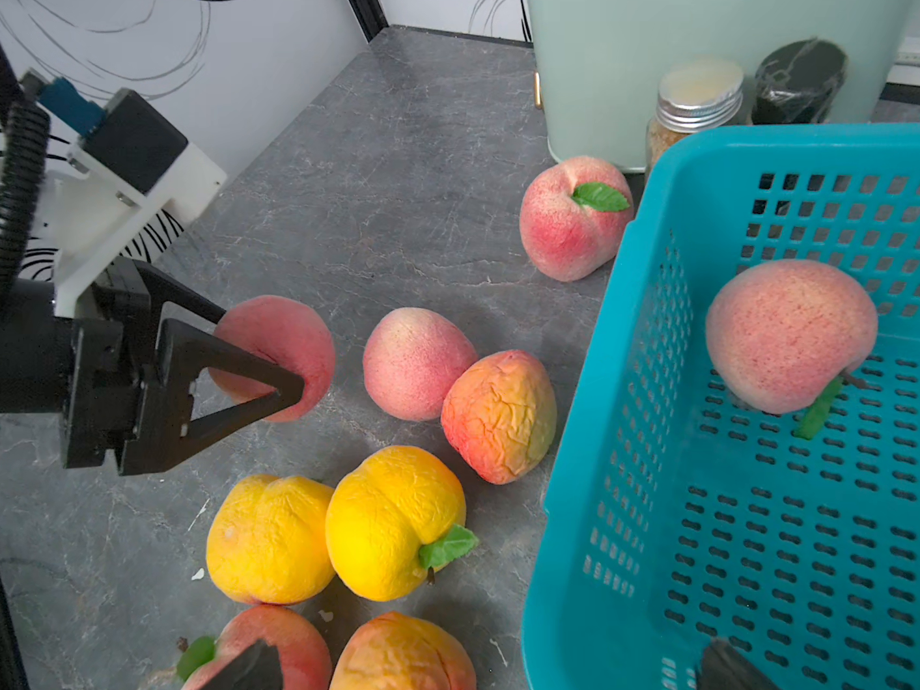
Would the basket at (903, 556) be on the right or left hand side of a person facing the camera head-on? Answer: Left
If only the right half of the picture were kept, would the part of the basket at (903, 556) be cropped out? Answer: No
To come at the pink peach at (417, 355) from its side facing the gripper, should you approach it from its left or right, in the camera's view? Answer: Right
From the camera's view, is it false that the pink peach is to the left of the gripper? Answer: No
